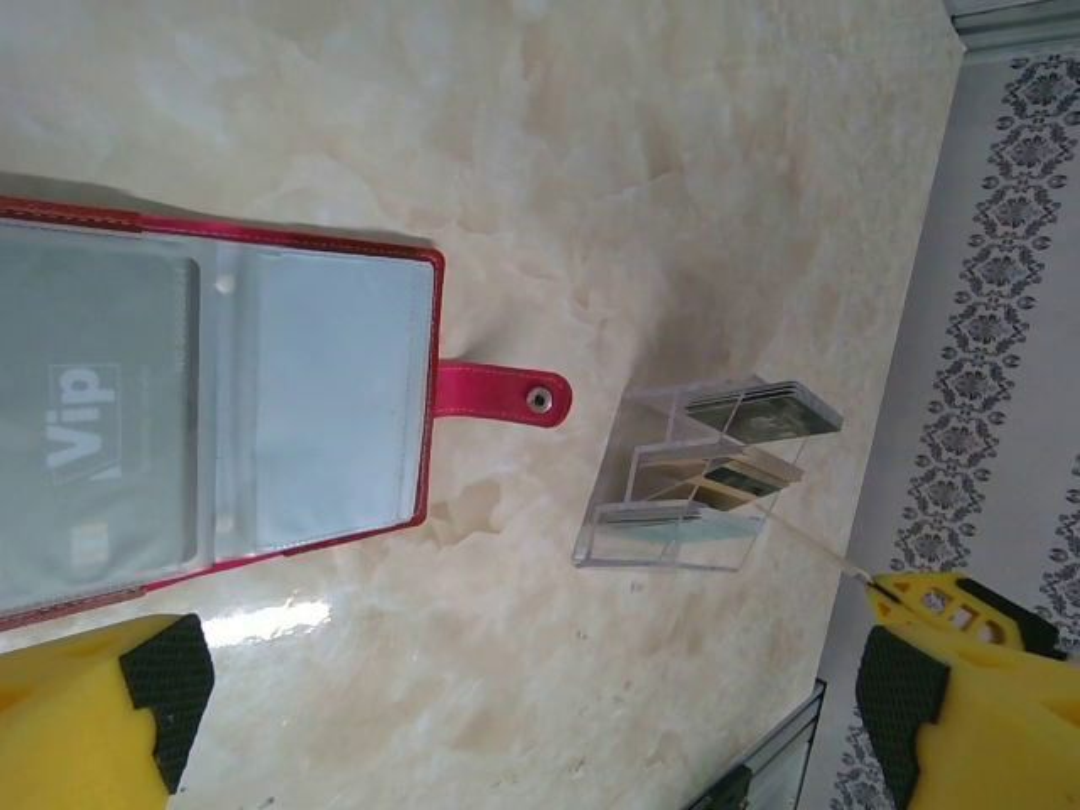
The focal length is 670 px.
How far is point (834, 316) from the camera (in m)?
0.551
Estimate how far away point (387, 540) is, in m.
0.252
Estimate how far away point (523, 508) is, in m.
0.308
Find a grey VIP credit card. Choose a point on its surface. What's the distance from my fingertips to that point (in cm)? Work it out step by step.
Where the fingertips would meet: pixel (534, 652), depth ≈ 9.4 cm
Grey VIP credit card: pixel (98, 311), depth ≈ 15.9 cm
Forward = object depth - fingertip depth = 15.9 - 9.4 = 6.5 cm
Right of the fingertips ≈ -10.5 cm
Down from the fingertips ≈ -5.8 cm
Distance = √(forward² + right² + down²) = √(6.5² + (-10.5)² + (-5.8)²) = 13.6 cm
